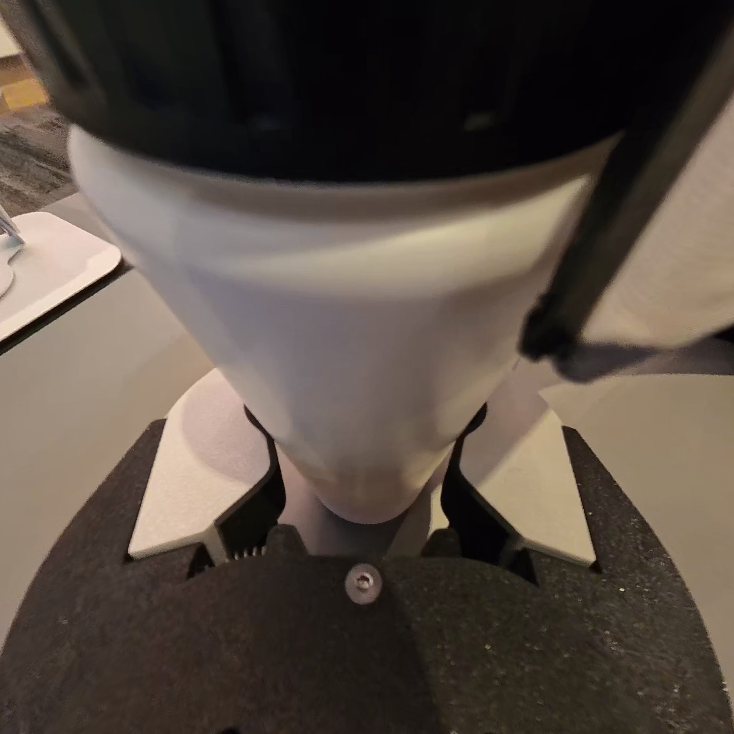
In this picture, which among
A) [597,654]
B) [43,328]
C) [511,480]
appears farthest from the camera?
[43,328]

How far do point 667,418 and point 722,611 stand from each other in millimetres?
108

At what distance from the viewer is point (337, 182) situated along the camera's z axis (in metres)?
0.031

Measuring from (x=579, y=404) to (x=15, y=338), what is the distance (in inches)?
17.23

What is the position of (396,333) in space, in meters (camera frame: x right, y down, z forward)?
(0.004, -0.004, 0.041)

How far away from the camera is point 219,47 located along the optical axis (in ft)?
0.078

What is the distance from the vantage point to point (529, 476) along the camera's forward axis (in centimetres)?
7.2

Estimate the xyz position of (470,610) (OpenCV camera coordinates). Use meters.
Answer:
(0.016, 0.037, 0.047)

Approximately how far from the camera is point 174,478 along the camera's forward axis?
0.070m

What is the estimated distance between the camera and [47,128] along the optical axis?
220.5 cm

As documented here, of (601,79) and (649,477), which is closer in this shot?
(601,79)

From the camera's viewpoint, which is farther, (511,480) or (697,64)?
(511,480)

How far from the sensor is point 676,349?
0.245 metres

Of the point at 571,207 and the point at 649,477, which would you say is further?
the point at 649,477

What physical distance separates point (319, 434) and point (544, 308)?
50mm

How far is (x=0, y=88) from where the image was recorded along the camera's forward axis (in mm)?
188

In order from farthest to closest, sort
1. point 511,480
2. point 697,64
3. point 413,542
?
point 413,542 → point 511,480 → point 697,64

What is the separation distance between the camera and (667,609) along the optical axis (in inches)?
2.00

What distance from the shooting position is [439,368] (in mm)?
50

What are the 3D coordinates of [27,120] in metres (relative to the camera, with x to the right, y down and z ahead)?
(-2.496, -1.823, 2.284)

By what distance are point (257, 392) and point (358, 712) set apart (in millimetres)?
49

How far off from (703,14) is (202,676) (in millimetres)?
80

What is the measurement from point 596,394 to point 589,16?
10.04 inches
